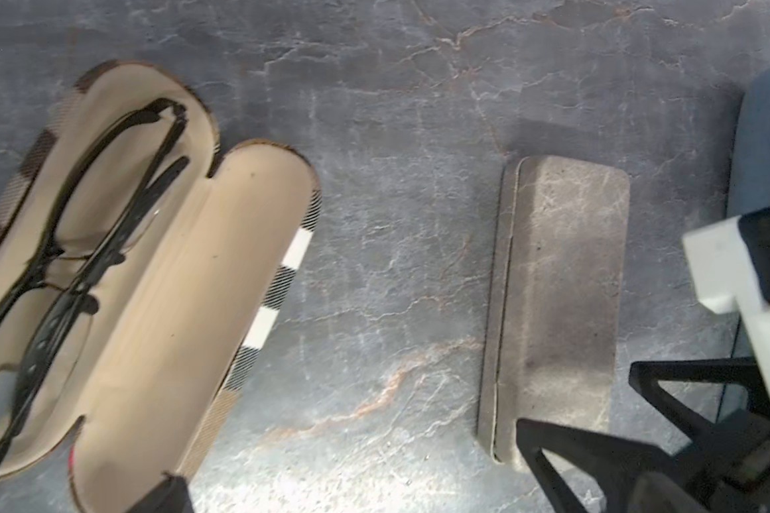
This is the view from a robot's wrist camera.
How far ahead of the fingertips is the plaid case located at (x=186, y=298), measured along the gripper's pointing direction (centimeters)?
In the pointing direction, the distance still to close between the jaws and the plaid case located at (x=186, y=298) is 10.9 centimeters.
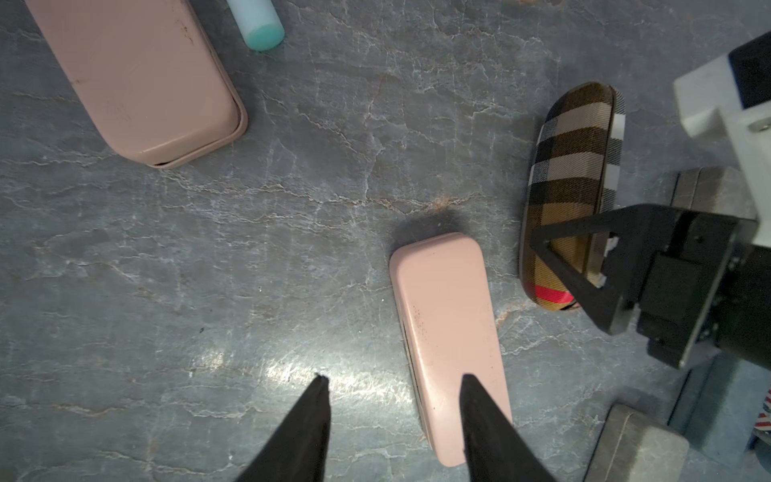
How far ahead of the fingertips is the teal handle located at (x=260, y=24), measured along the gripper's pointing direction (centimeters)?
In the pointing direction, the distance still to close between the jaws and the teal handle located at (x=260, y=24) is 13.5 centimeters.
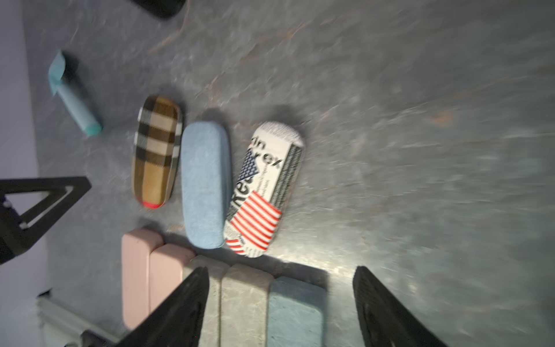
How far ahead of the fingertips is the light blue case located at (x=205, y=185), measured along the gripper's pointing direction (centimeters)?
In the pointing direction, the distance still to close between the jaws and the light blue case located at (x=205, y=185) is 15.0 centimeters.
